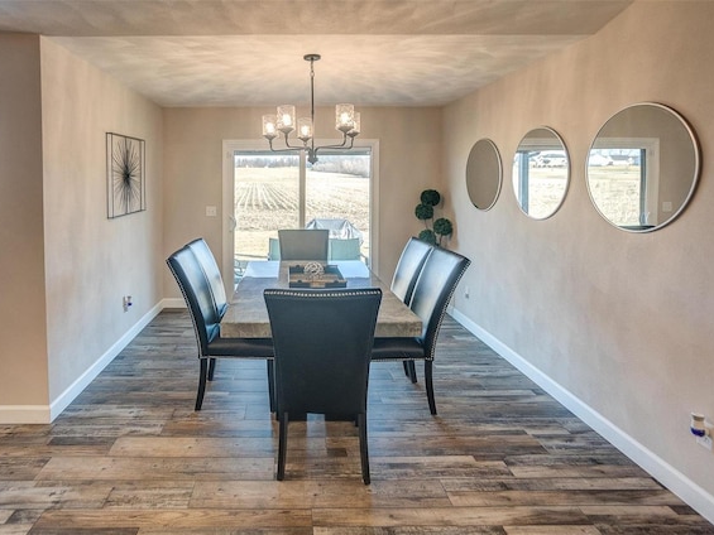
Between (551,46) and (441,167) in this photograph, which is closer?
(551,46)

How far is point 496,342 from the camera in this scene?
16.7ft

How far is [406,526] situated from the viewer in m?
2.47

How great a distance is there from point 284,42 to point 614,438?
2916 mm

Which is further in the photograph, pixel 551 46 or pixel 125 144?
pixel 125 144

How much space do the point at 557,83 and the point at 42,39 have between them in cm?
308

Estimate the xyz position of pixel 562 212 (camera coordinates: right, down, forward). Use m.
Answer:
(1.30, -0.35, 3.87)

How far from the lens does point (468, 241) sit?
5902 mm

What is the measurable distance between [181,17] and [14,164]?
130cm

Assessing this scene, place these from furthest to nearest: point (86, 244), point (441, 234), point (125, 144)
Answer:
point (441, 234) → point (125, 144) → point (86, 244)

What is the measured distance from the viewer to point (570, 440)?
10.9 ft

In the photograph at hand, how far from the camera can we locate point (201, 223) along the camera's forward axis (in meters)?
6.64

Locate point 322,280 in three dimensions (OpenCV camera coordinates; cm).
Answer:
(-21, 8, 378)

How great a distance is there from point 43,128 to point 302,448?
228cm

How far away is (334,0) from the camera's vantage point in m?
2.72

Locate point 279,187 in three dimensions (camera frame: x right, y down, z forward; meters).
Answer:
(-0.86, -0.89, 6.73)

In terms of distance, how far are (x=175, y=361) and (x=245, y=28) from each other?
2.67 meters

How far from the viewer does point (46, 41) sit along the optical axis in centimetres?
337

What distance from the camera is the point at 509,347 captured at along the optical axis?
4.81 metres

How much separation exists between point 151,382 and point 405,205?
355 centimetres

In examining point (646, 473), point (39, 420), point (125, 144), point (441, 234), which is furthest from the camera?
point (441, 234)

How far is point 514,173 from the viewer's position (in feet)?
15.3

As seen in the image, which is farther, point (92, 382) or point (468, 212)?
point (468, 212)
